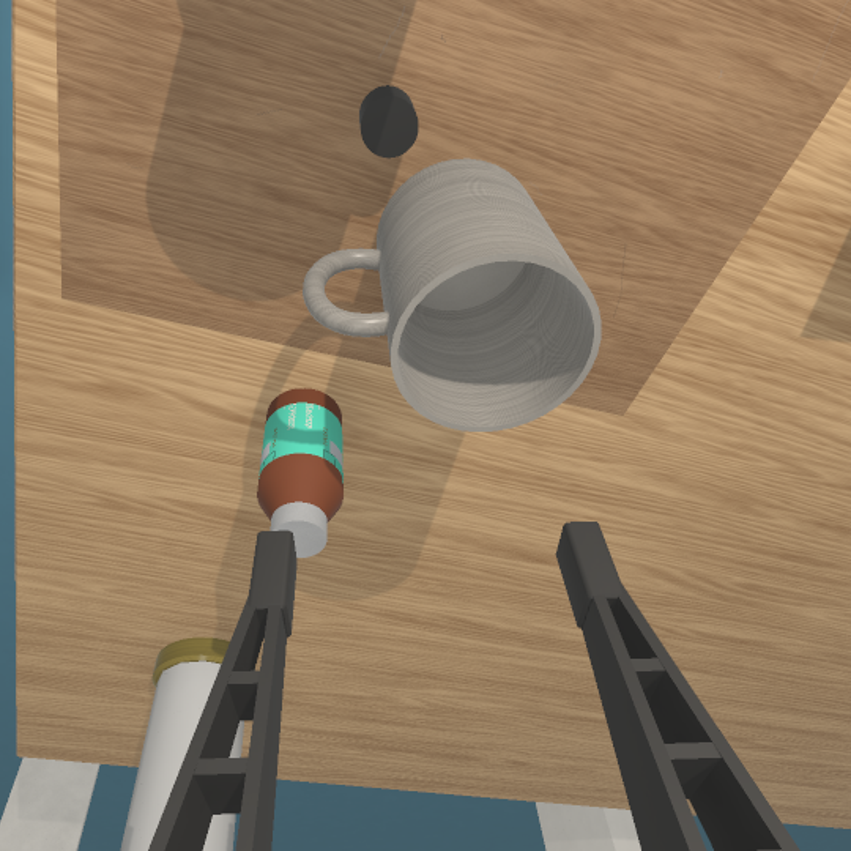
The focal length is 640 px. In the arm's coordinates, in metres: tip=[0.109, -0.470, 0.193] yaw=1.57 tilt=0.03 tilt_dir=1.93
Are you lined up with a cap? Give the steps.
Cap: at (388, 122)
Where the gripper would land: (369, 146)
Error right in the image ≈ 0.009 m
Error up in the image ≈ 0.009 m
Image right, in the arm's axes = (cos(yaw), sin(yaw)) = (cos(1.57), sin(1.57)) = (0.001, 1.000)
Image up, in the arm's axes = (-sin(yaw), cos(yaw)) = (-1.000, 0.001)
Move = error right × image right + error up × image up = 0.009 × (0.001, 1.000) + 0.009 × (-1.000, 0.001) = (-0.009, 0.009) m
Target = tip + move = (0.109, -0.470) + (-0.009, 0.009) = (0.100, -0.461) m
Distance to move = √((-0.009)² + 0.009²) = 0.013 m
Lined up (within 0.02 m)? 0.013 < 0.02, so yes
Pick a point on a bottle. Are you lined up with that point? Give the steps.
Bottle: at (301, 467)
Where the gripper would land: (369, 146)
Error right in the image ≈ -0.041 m
Error up in the image ≈ -0.149 m
Image right, in the arm's axes = (cos(yaw), sin(yaw)) = (cos(1.57), sin(1.57)) = (0.001, 1.000)
Image up, in the arm's axes = (-sin(yaw), cos(yaw)) = (-1.000, 0.001)
Move = error right × image right + error up × image up = -0.041 × (0.001, 1.000) + (-0.149) × (-1.000, 0.001) = (0.149, -0.041) m
Target = tip + move = (0.109, -0.470) + (0.149, -0.041) = (0.258, -0.511) m
Distance to move = √(0.149² + (-0.041)²) = 0.155 m
Lined up (within 0.02 m)? 0.155 ≥ 0.02, so no
